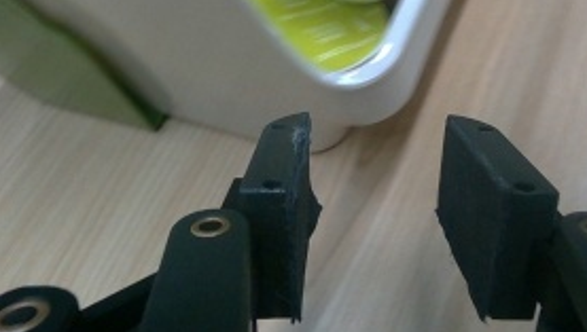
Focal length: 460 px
Need depth of the spot at pixel (18,189) from the camera. No need to be exact. -> 27 cm
Which would the camera see as farther away: the spot at pixel (342,286) or the spot at pixel (335,106)? -> the spot at pixel (342,286)
How far off is the spot at pixel (566,87) from whoever took this picture? No need to be exact. -> 15 cm
From the camera's point of view, is the spot at pixel (463,104) more than 34 cm away? -> nope
Tell me the distance between the camera and the spot at pixel (422,235). No need to be exact. -> 15 cm
What's the distance from my viewpoint to the spot at pixel (492,102)? No need to be exact. -> 16 cm
How much is the distance from the spot at pixel (566,87) to the spot at pixel (335,106)? No need to be exact. -> 8 cm
